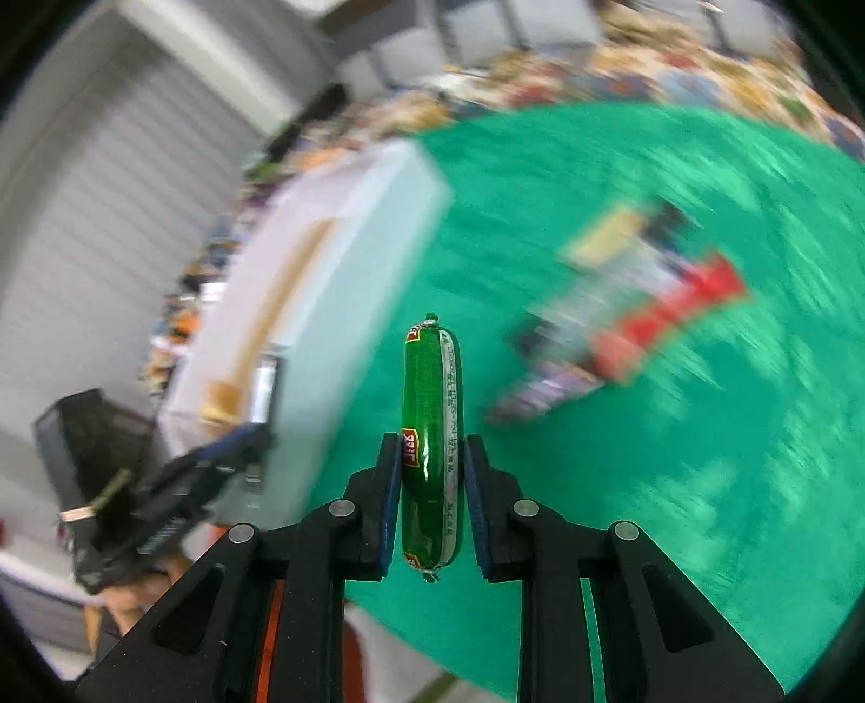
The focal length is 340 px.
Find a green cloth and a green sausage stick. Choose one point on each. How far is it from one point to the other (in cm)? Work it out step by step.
Green cloth: pixel (686, 459), depth ≈ 17.2 cm
Green sausage stick: pixel (433, 382), depth ≈ 12.3 cm
Difference in the image plane ≈ 18.6 cm
Depth difference = 17.2 − 12.3 = 4.9 cm
Total distance = √(difference in the image plane² + depth difference²) = √(18.6² + 4.9²) = 19.2 cm
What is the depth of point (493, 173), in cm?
40.1
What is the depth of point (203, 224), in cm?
227.4
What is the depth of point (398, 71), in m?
0.99
